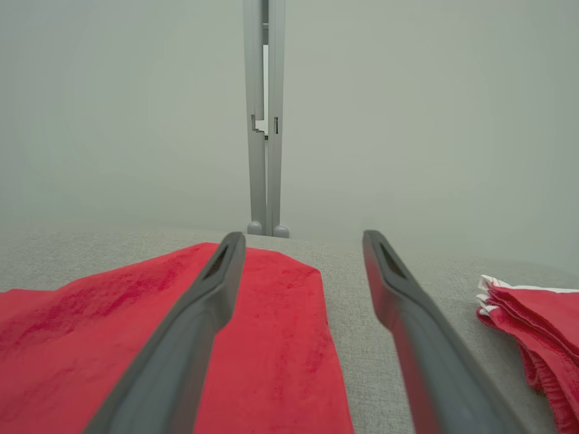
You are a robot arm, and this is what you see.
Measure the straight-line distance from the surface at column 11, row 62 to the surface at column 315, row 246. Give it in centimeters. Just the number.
86.2
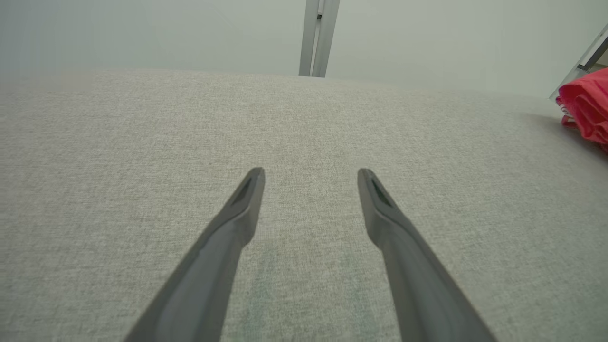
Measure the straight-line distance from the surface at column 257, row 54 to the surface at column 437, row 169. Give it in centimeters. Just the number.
55.3
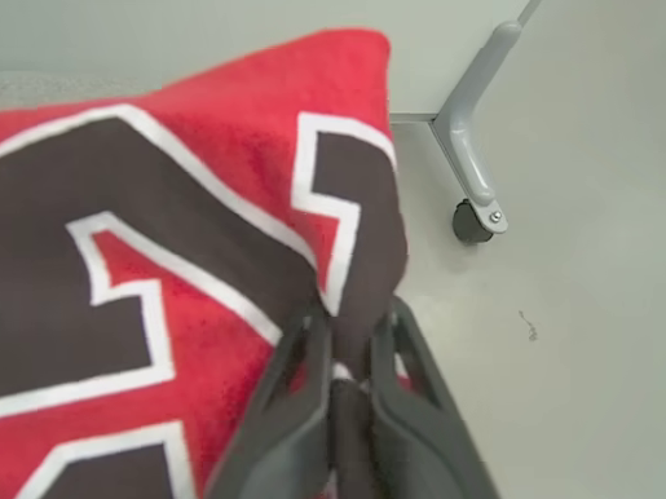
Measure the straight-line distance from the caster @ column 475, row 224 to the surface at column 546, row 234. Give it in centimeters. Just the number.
14.9
